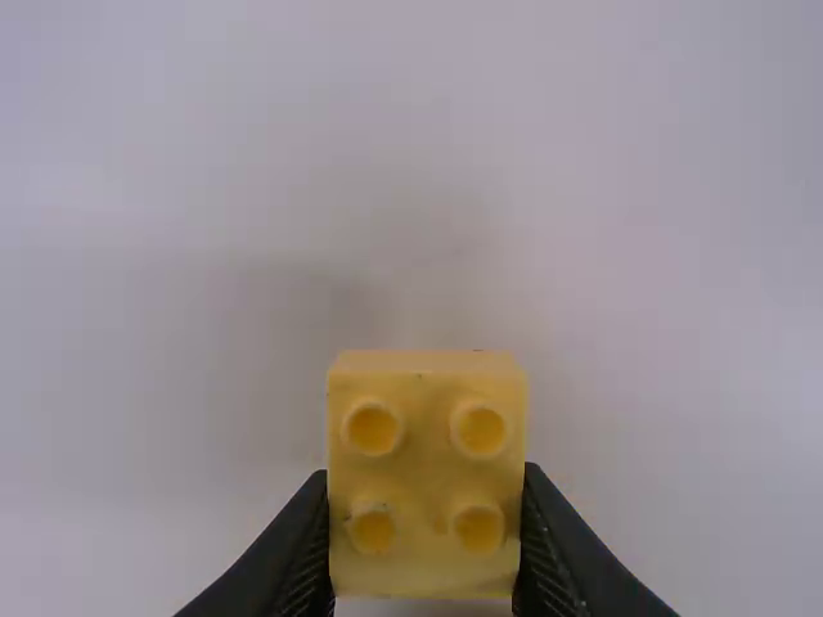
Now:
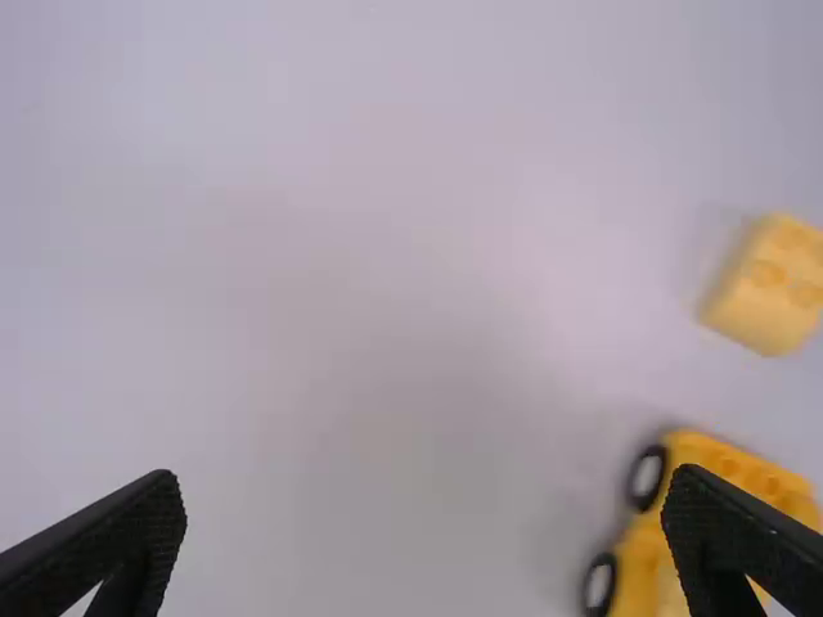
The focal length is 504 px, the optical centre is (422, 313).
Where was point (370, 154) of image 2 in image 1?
out of view
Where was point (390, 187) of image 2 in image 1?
out of view
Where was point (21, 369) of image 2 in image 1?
out of view
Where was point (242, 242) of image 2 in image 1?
out of view
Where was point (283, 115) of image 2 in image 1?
out of view
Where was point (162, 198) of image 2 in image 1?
out of view
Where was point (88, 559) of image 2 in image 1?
on the gripper
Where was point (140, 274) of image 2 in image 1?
out of view
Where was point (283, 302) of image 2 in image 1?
out of view
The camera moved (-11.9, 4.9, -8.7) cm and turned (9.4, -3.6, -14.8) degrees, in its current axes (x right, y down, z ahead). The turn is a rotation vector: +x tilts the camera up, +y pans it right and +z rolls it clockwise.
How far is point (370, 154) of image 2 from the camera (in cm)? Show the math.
In image 1: out of view, so can't triangulate
Depth by eye ~ 22.5 cm
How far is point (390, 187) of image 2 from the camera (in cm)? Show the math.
In image 1: out of view, so can't triangulate
Depth by eye ~ 22.4 cm
